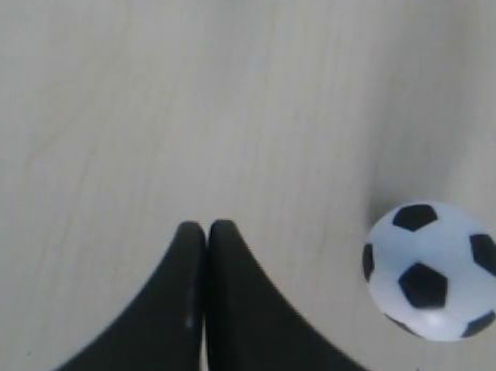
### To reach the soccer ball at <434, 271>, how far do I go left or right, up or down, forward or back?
5.3 centimeters right; 0.5 centimeters down; 0.2 centimeters forward

